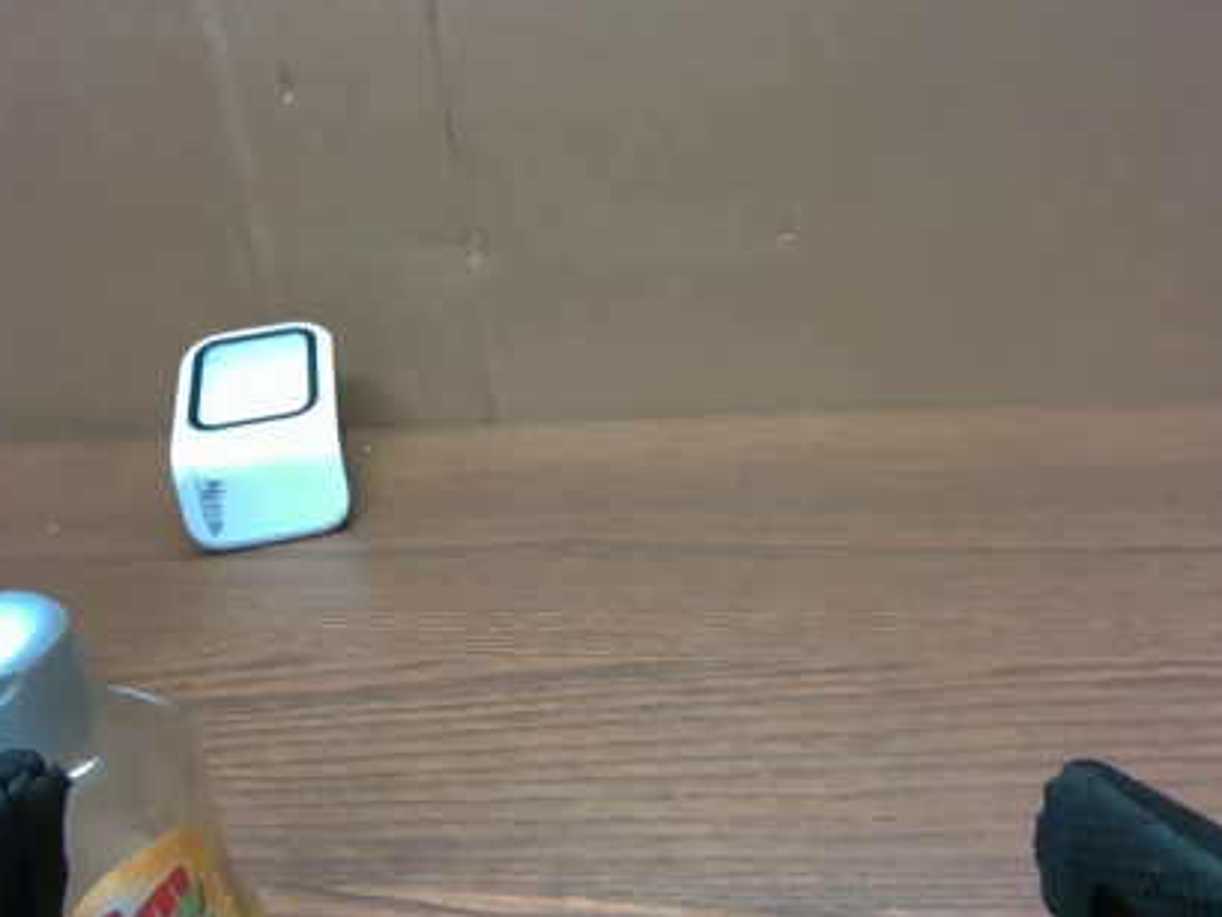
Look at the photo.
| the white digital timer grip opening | 0.087 metres |
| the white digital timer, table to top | 0.087 metres |
